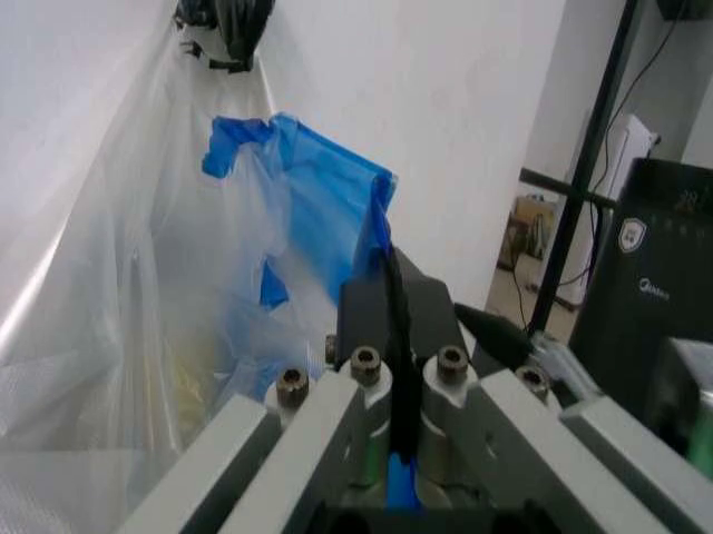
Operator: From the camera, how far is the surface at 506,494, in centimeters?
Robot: The camera is 7.0 cm from the surface at 506,494.
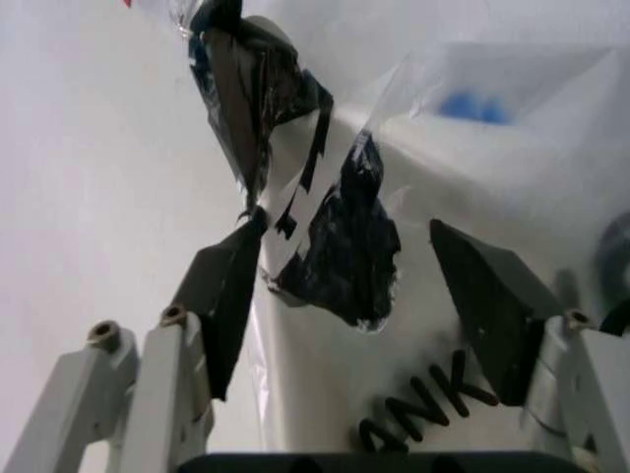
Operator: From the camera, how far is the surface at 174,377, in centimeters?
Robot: The camera is 6.9 cm from the surface at 174,377.
